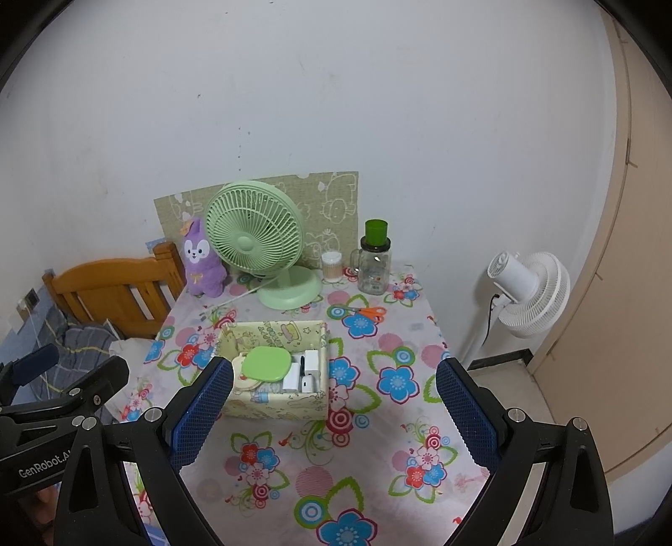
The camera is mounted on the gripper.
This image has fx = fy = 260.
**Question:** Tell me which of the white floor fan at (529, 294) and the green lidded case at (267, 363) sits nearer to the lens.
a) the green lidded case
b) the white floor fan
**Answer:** a

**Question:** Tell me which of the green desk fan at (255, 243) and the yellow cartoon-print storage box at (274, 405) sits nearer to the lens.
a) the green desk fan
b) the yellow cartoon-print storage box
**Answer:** b

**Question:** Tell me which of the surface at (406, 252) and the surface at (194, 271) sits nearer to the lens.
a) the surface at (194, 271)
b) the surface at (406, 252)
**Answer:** a

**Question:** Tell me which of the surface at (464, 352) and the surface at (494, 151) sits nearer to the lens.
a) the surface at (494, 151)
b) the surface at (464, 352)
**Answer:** a

